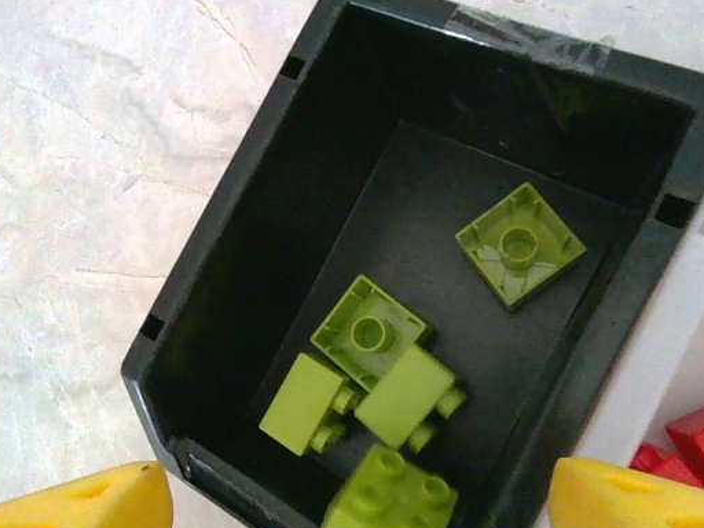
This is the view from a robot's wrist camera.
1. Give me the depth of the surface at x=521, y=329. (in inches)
8.0 in, roughly.
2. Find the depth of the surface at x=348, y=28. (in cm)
Roughly 17.1 cm.
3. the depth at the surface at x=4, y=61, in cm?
32.2 cm from the camera.
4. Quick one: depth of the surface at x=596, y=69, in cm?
I'd estimate 13.9 cm.
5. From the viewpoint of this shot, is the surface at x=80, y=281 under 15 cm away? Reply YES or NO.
NO
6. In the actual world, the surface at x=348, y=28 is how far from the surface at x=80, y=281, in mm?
Just about 189 mm.
